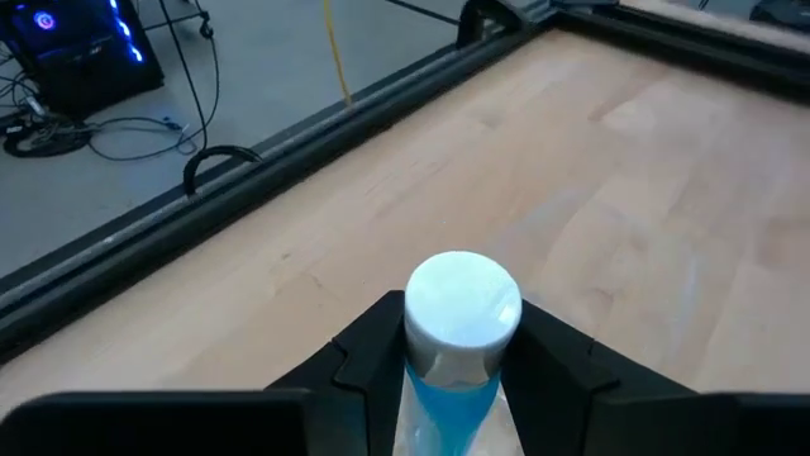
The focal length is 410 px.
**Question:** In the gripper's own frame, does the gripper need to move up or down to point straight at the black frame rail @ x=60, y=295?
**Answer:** down

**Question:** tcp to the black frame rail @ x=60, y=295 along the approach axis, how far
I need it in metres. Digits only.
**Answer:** 0.083

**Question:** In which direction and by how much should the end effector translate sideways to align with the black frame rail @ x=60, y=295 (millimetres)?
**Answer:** 185 left

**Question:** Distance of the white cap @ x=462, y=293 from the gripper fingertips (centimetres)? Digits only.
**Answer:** 2.4

